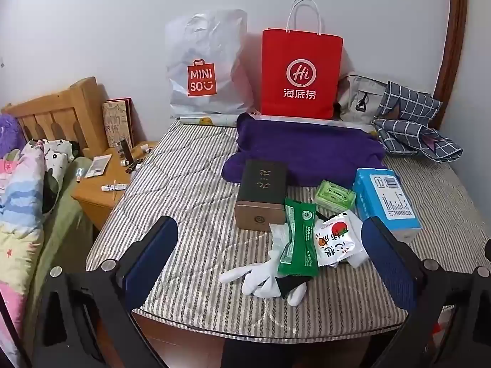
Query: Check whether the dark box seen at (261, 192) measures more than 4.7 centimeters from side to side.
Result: Yes
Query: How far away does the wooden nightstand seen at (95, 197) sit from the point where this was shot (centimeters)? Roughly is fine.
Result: 58 centimeters
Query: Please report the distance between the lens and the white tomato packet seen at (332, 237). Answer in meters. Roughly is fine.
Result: 0.28 meters
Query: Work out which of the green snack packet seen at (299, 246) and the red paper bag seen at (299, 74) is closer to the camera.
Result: The green snack packet
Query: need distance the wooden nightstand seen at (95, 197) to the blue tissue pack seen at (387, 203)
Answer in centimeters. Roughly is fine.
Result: 85 centimeters
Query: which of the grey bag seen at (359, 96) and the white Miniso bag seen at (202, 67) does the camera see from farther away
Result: The grey bag
